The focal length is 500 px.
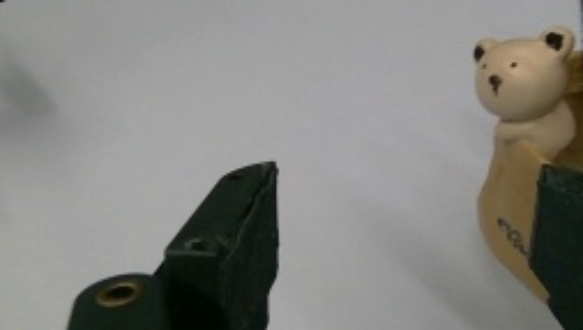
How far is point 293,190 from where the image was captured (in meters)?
0.270

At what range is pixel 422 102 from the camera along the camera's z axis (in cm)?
28.7

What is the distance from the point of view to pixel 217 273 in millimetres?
70

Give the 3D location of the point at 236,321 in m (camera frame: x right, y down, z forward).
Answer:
(-0.008, 0.023, 0.075)

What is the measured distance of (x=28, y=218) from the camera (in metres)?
0.321

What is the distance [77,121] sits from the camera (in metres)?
0.378

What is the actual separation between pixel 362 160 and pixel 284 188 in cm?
4.5

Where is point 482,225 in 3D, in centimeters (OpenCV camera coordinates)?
(8.0, 2.5, 20.2)

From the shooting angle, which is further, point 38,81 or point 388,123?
point 38,81

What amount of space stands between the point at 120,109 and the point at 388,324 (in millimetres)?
255

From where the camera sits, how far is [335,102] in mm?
309

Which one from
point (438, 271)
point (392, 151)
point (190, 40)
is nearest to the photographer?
point (438, 271)

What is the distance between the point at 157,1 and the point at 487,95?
1.317 feet

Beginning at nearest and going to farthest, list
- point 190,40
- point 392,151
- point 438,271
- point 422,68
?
point 438,271
point 392,151
point 422,68
point 190,40

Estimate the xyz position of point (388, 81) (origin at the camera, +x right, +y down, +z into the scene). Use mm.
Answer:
(61, -52, 309)

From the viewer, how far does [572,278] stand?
0.079 m

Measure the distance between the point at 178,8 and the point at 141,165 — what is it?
0.638 feet

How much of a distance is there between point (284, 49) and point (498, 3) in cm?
15.5

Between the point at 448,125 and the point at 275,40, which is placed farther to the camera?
the point at 275,40

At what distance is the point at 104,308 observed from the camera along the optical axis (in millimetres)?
67

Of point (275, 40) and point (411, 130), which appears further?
point (275, 40)

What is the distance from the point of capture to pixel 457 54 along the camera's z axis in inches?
12.13

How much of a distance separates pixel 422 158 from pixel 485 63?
11.5 cm
